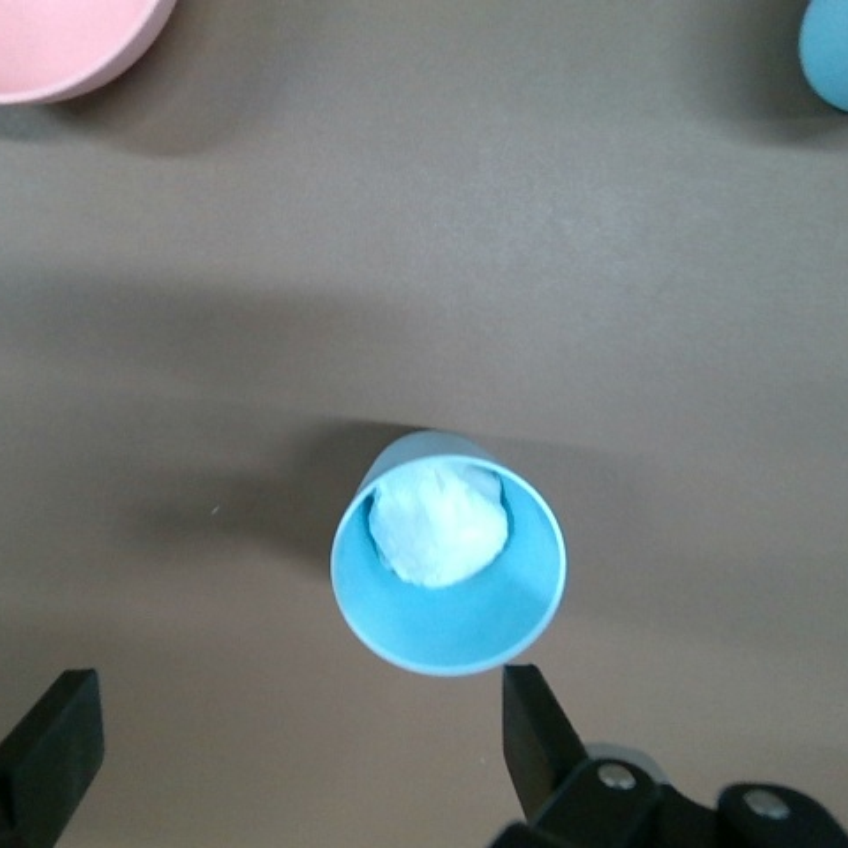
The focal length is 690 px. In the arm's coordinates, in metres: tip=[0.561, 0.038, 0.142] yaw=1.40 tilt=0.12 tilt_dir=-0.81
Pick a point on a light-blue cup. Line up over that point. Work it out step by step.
Light-blue cup: pixel (472, 626)
Going straight down, the gripper lands at: (330, 553)
Offset right in the picture ~ 0.049 m
Offset up in the picture ~ -0.028 m
Picture right, in the arm's axes = (cos(yaw), sin(yaw)) = (cos(1.40), sin(1.40)) = (0.170, 0.985)
Picture up, in the arm's axes = (-sin(yaw), cos(yaw)) = (-0.985, 0.170)
Move = offset right * picture right + offset up * picture up = 0.049 * (0.170, 0.985) + (-0.028) * (-0.985, 0.170) = (0.036, 0.044) m
New position = tip + move = (0.561, 0.038) + (0.036, 0.044) = (0.597, 0.082) m
Distance to move = sqrt(0.036**2 + 0.044**2) = 0.057 m
Lined up already (within 0.02 m)? 0.057 >= 0.02, so no
